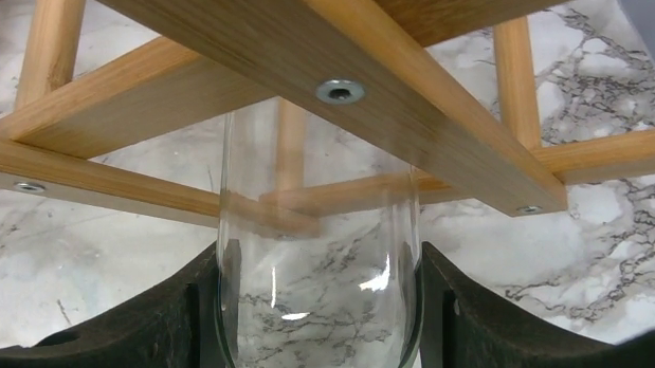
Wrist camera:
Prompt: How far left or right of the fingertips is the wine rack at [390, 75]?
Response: Right by 1.2 centimetres

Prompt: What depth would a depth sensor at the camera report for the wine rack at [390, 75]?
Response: About 6.9 centimetres

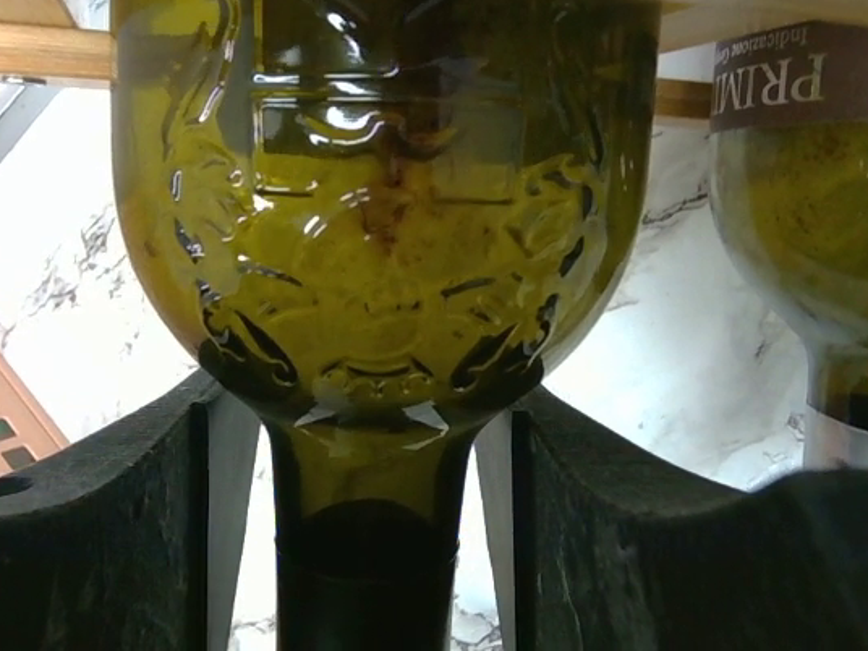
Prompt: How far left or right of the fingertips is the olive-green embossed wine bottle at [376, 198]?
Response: Right by 0.3 centimetres

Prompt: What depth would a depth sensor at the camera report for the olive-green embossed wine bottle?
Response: About 7.4 centimetres

